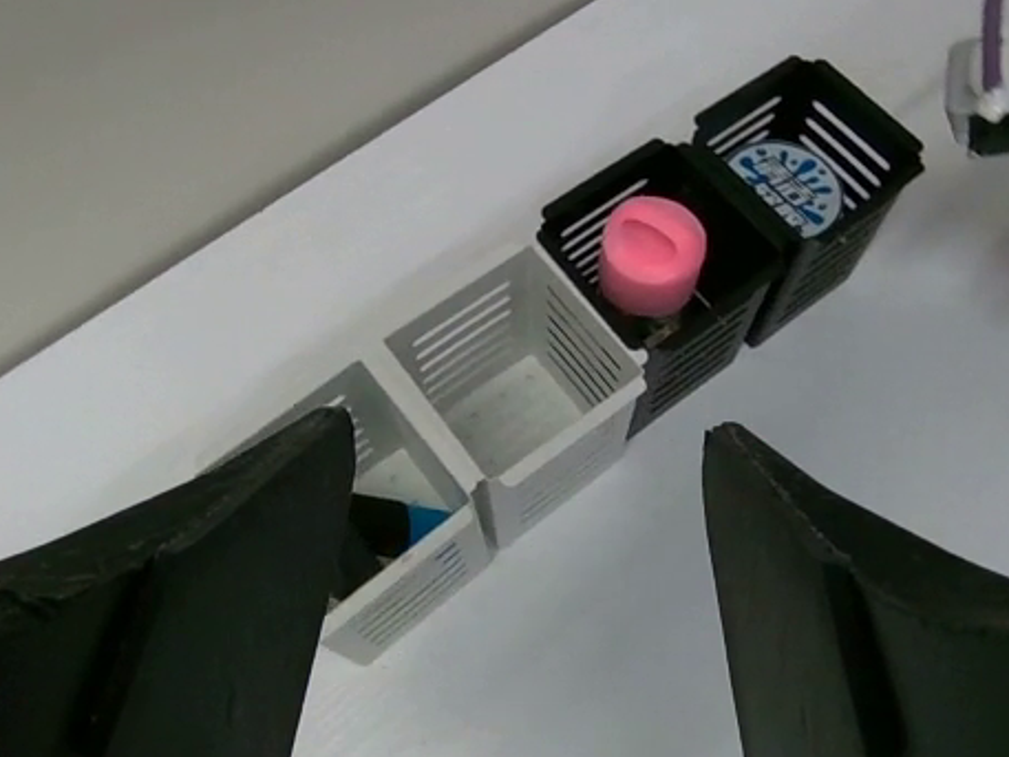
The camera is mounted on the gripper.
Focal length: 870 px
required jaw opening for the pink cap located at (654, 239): 4.0 cm
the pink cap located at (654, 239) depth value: 34.1 cm
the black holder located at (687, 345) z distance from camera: 36.5 cm
